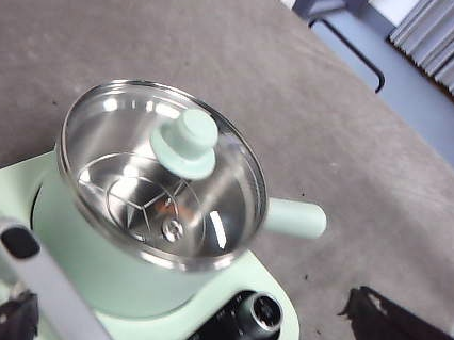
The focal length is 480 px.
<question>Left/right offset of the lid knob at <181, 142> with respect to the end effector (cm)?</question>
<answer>1.0 centimetres to the left</answer>
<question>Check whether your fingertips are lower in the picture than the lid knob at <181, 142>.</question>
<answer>Yes</answer>
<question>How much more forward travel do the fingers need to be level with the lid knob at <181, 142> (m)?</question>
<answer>About 0.199 metres</answer>
